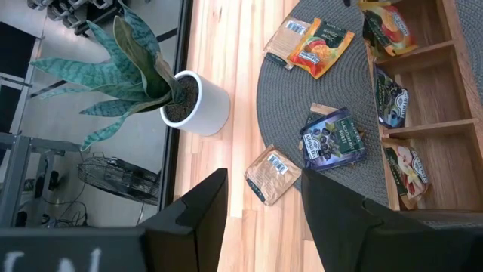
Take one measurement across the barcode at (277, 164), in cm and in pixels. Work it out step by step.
Real size ≈ 3.0 cm
Edges: (269, 156), (284, 171)
Size in pixels = √((284 − 269)² + (171 − 156)²) = 21 px
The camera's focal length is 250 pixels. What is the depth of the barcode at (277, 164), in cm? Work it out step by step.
Distance = focal length × real size / size in pixels = 250 × 3.0 / 21 = 35.7 cm
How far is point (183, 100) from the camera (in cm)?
38.4
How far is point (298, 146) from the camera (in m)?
0.338
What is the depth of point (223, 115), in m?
0.410
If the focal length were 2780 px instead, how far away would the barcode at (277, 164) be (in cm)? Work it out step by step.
Distance = focal length × real size / size in pixels = 2780 × 3.0 / 21 = 397.1 cm
